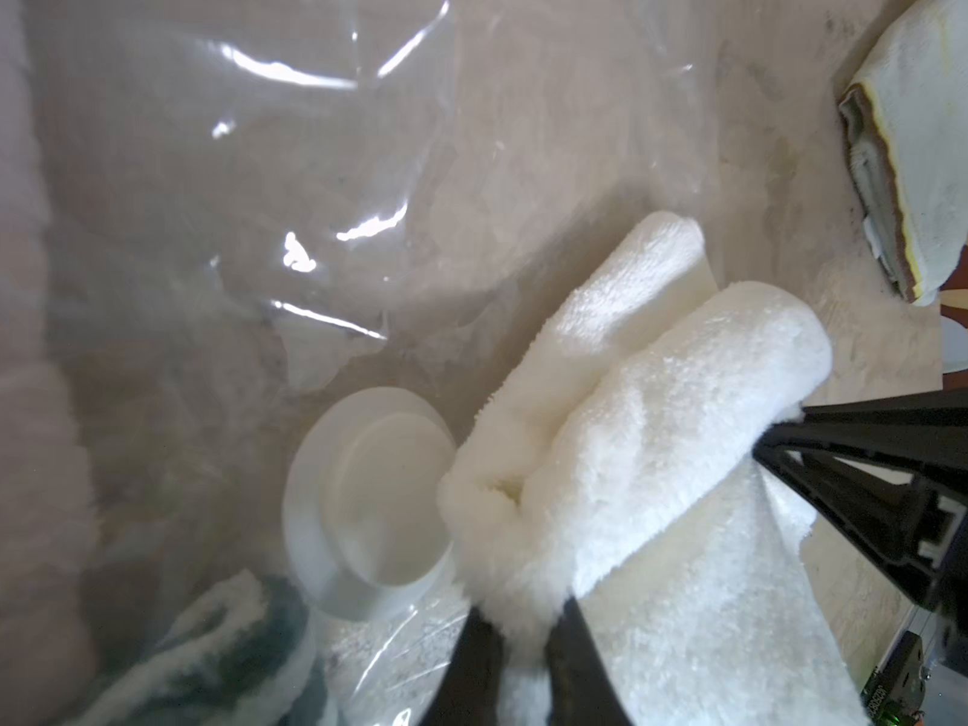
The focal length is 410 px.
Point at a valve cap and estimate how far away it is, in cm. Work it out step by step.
Location: (372, 503)
Edge pixels: (365, 621), (371, 388)
Apparent size = sqrt((371 - 365)^2 + (621 - 388)^2) = 233 px
True size: about 6.7 cm
Depth = focal length * true size / apparent size = 410 * 6.7 / 233 = 11.8 cm
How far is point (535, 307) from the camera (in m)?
0.15
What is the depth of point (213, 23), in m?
0.10
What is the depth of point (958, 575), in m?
0.14
